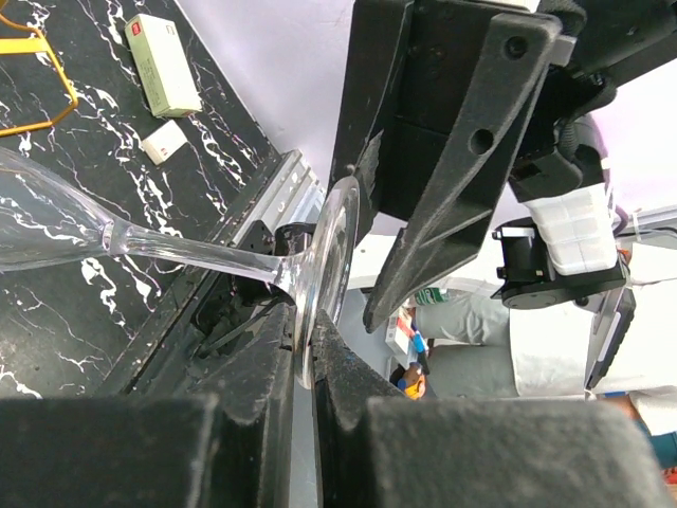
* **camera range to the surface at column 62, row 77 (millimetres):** 445
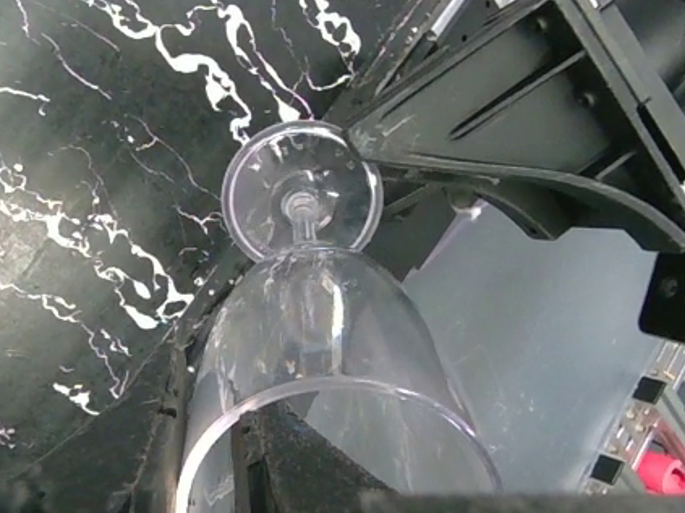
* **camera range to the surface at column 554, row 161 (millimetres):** 247
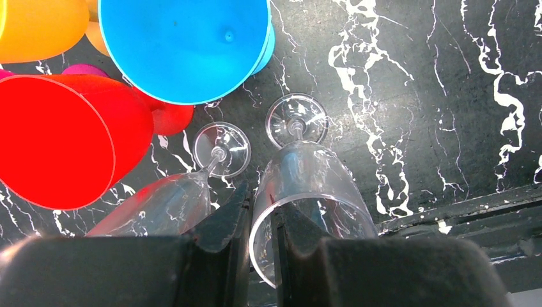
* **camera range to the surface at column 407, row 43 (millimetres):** 274
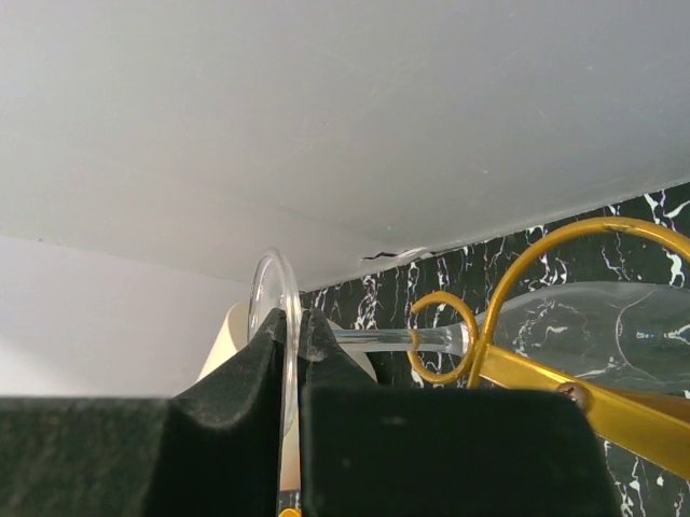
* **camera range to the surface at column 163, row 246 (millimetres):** 806
